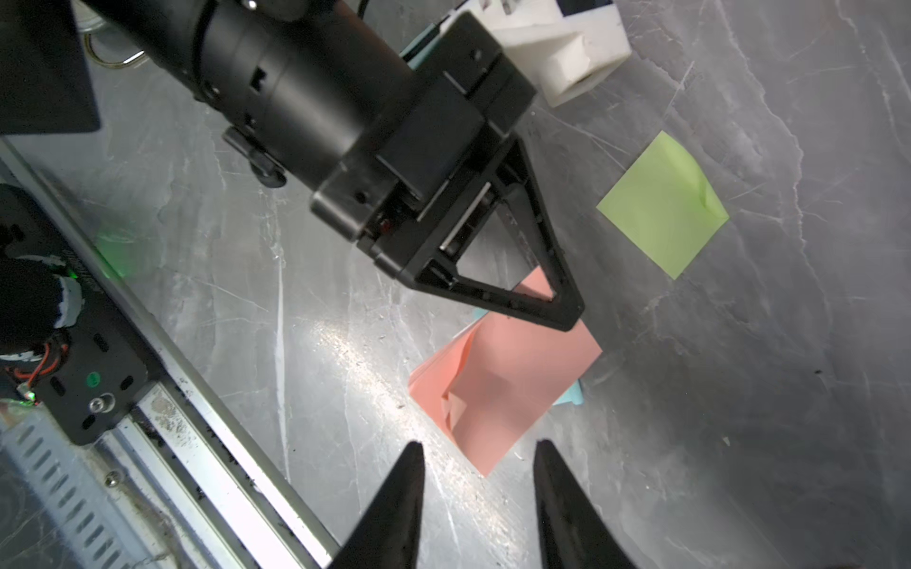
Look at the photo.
Q1. From the camera, which is not to the left of the other, the green square seen at 662,204 or the pink page seen at 491,382?
A1. the green square

Q2. If the green square seen at 662,204 tows the pink page seen at 491,382 behind it, which way is the pair heading in the image, left or right?
A2. right

Q3. Which of the green square seen at 662,204 or the pink page seen at 491,382 survives longer if the picture is cropped downward from its top?
A3. the pink page

Q4. Which wording, farther from or closer to, turns 'the green square seen at 662,204 is ___ the lens than the pink page seen at 491,382' into a correct statement?
A4. farther from

